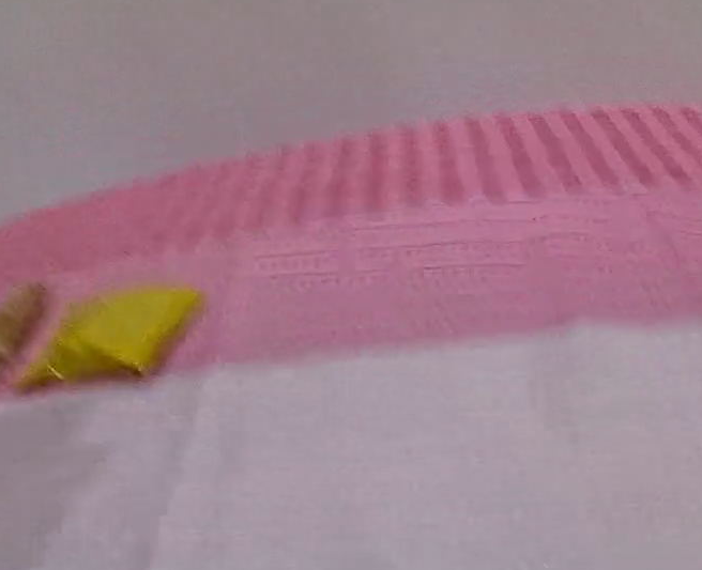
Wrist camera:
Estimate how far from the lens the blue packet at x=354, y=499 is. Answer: can't see any blue packet
Need depth of the spot at pixel x=545, y=245 from the camera. Answer: 35.0 centimetres
What's the range from the camera to the spot at pixel x=607, y=413? Answer: 24.1 centimetres
From this vantage point, how far off is the brown snack at x=9, y=341? Answer: 36.7 centimetres
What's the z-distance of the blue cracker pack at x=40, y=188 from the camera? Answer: not in view
